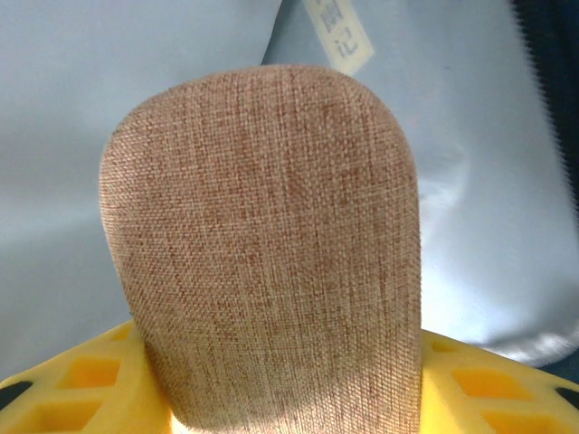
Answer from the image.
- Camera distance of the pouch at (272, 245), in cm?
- 6.3 cm
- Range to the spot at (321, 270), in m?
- 0.063 m
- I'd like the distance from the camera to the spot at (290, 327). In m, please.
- 0.066 m
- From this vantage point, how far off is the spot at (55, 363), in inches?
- 2.7 in
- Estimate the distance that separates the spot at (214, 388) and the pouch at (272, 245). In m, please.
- 0.033 m
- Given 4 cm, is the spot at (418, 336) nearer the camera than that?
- no
